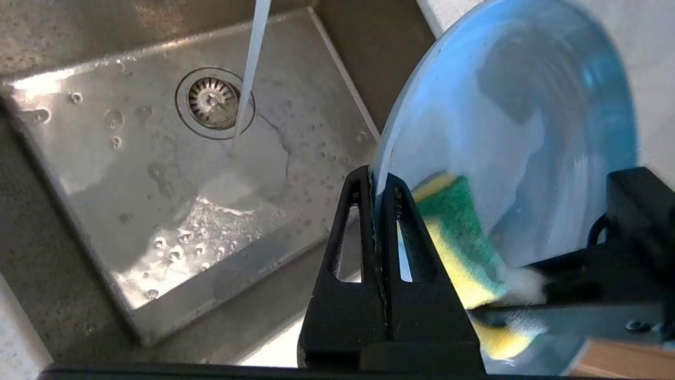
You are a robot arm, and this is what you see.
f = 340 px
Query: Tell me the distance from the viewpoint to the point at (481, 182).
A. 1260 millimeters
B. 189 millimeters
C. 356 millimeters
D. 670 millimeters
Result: B.
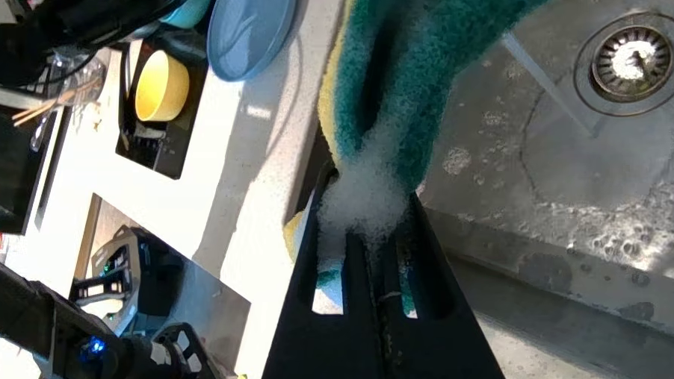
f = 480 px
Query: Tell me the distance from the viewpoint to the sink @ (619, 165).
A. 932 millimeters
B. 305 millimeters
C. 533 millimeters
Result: C.
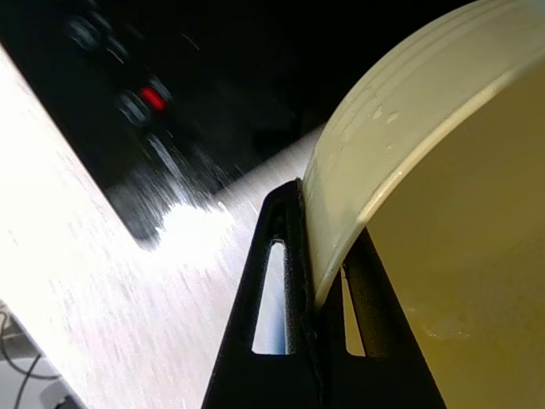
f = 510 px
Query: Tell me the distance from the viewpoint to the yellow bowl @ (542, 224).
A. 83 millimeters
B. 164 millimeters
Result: B.
